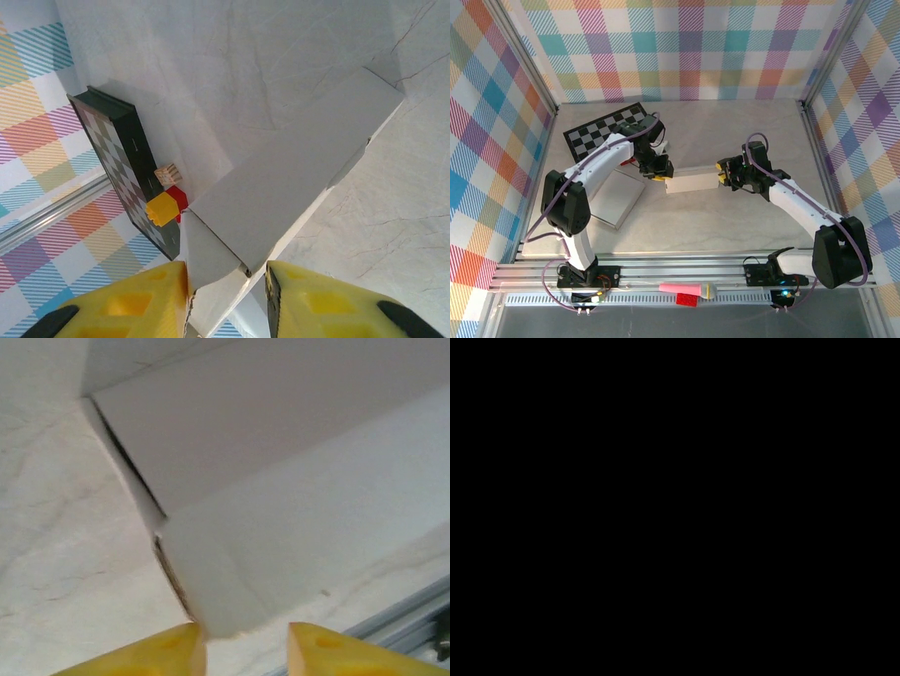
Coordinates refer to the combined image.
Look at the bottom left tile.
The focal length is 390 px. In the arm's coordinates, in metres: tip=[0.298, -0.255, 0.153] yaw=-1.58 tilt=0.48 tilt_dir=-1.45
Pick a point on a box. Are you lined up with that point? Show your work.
Box: at (328, 485)
Going straight down, the gripper lands at: (127, 476)
Gap right in the picture ≈ 0.041 m
Gap up in the picture ≈ 0.025 m (measured in the arm's xy plane; from this camera angle, the point appears below the landing spot)
Picture right, in the arm's axes = (cos(yaw), sin(yaw)) = (cos(-1.58), sin(-1.58)) = (-0.009, -1.000)
Picture up, in the arm's axes = (-sin(yaw), cos(yaw)) = (1.000, -0.009)
Move = gap right × picture right + gap up × picture up = 0.041 × (-0.009, -1.000) + 0.025 × (1.000, -0.009) = (0.025, -0.041) m
New position = tip + move = (0.298, -0.255) + (0.025, -0.041) = (0.323, -0.296) m
Length of the move = √(0.025² + (-0.041)²) = 0.048 m
Lined up (within 0.02 m)? 0.048 ≥ 0.02, so no
